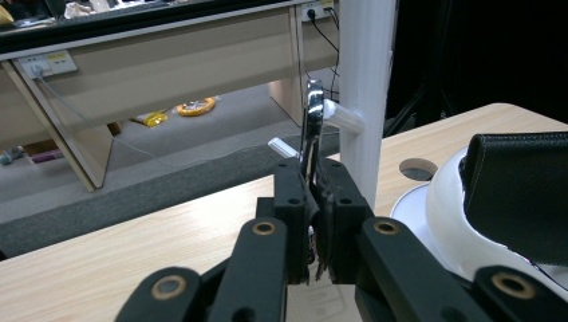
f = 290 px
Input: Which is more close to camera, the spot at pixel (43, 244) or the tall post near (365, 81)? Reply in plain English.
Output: The nearer to the camera, of the spot at pixel (43, 244) and the tall post near (365, 81), is the tall post near (365, 81).
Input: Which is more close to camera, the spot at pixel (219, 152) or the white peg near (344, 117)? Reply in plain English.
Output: The nearer to the camera, of the spot at pixel (219, 152) and the white peg near (344, 117), is the white peg near (344, 117).
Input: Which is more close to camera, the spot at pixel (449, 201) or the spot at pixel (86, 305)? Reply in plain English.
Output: The nearer to the camera, of the spot at pixel (449, 201) and the spot at pixel (86, 305), is the spot at pixel (449, 201).
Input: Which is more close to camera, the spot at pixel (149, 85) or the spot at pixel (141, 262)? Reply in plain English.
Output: The nearer to the camera, of the spot at pixel (149, 85) and the spot at pixel (141, 262), is the spot at pixel (141, 262).
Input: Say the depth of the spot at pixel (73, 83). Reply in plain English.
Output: The camera is separated from the spot at pixel (73, 83) by 1098 mm.
